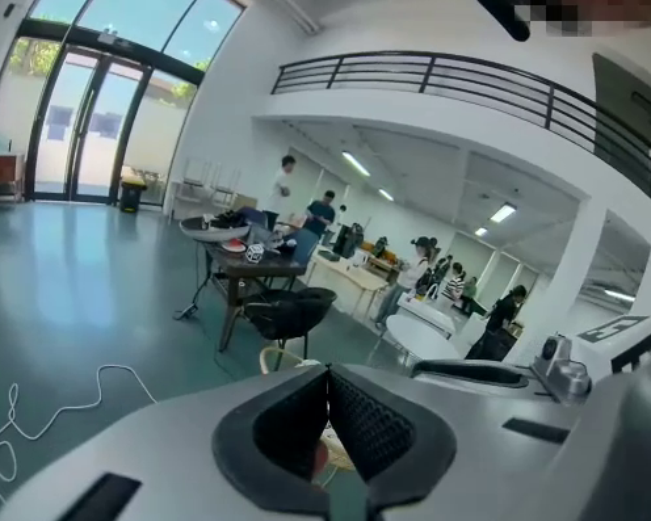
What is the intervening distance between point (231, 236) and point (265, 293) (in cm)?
43.2

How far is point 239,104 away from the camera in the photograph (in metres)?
3.23

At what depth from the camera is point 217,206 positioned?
3.67m

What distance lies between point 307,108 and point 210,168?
2181 millimetres

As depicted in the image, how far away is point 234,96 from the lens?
307.5 centimetres

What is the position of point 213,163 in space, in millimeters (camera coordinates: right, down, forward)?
(-2207, -1910, 3414)

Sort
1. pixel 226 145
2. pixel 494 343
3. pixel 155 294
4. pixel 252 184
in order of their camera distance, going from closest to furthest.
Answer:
pixel 155 294 < pixel 494 343 < pixel 226 145 < pixel 252 184

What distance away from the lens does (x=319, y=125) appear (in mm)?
3625

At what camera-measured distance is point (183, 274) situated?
5.988 ft

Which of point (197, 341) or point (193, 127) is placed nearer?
point (197, 341)

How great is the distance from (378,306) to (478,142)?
8.281 feet

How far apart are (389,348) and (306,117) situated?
3.57 meters

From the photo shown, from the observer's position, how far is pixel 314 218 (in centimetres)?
382.5

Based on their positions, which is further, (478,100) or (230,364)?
(478,100)

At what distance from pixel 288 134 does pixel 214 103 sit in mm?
1843

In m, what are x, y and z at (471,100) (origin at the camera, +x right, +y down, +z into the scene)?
(1.689, -1.891, 1.619)

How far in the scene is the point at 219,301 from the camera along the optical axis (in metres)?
1.70

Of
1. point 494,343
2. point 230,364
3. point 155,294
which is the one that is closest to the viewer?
point 230,364

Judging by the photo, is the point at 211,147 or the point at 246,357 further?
the point at 211,147

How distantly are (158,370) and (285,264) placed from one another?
103.3cm

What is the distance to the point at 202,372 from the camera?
39.24 inches

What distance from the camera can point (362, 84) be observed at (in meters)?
2.38

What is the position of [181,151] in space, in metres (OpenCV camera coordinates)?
(-2.649, -2.008, 2.961)
